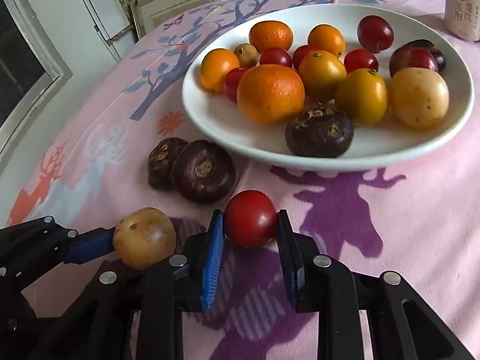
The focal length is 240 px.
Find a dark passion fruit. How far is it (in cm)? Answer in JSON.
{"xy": [204, 174], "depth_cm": 14.2}
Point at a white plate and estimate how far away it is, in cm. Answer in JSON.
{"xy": [383, 144], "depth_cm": 13.1}
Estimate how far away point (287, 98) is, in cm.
14.0
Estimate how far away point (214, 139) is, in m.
0.136
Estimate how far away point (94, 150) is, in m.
0.236
